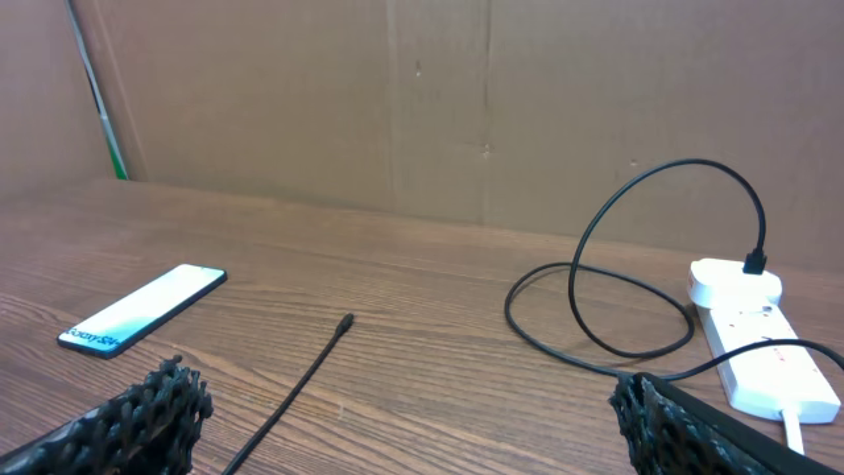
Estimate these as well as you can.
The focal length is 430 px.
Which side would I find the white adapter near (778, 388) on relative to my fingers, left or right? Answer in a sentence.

Compared with the jaws, the white adapter near (778, 388) is off to the right.

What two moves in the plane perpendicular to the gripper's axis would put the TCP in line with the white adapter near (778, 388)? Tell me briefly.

Go 26.1 centimeters right and 15.8 centimeters down.

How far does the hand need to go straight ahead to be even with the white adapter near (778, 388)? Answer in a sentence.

Ignoring sideways offset, the white adapter near (778, 388) is ahead of the fingertips along the tool axis by 16.5 centimeters.

